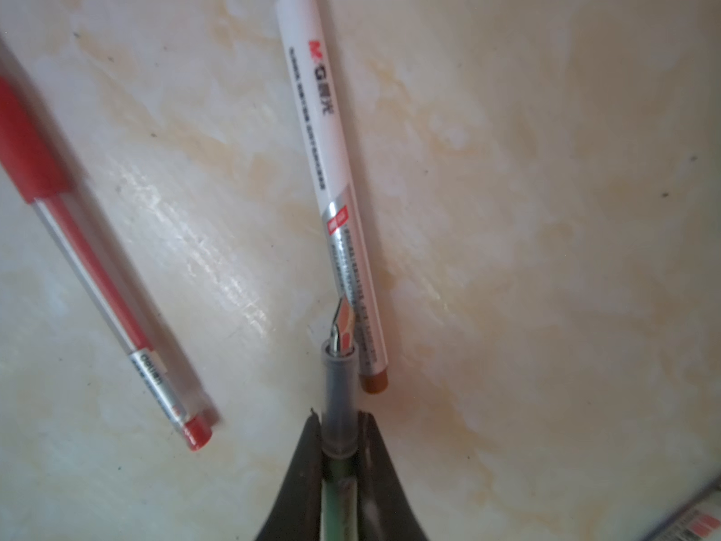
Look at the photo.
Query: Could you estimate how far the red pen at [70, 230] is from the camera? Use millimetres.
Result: 79 millimetres
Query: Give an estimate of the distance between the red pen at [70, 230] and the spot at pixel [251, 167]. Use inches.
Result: 2.1 inches
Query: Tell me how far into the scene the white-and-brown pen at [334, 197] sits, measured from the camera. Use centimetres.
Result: 7.9 centimetres
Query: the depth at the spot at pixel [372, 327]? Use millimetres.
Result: 90 millimetres
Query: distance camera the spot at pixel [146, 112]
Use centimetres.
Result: 7.6 centimetres
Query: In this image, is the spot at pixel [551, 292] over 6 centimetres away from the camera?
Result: Yep
